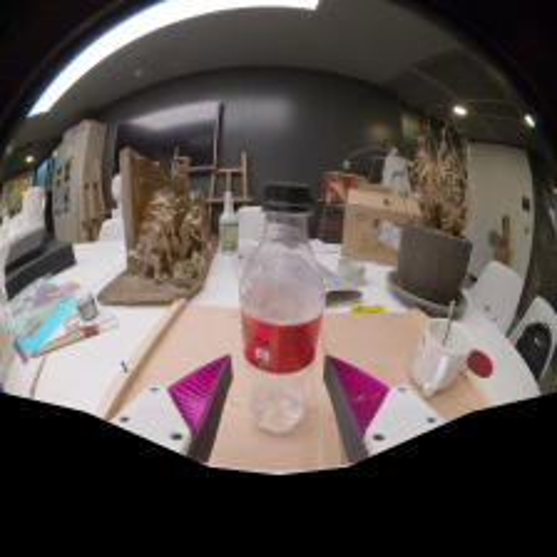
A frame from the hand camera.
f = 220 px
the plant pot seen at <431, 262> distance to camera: 16.3 inches
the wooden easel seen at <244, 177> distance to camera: 84.4 inches
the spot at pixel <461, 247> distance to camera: 14.2 inches
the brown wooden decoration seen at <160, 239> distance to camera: 17.4 inches
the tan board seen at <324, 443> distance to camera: 6.8 inches
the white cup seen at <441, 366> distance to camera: 7.6 inches
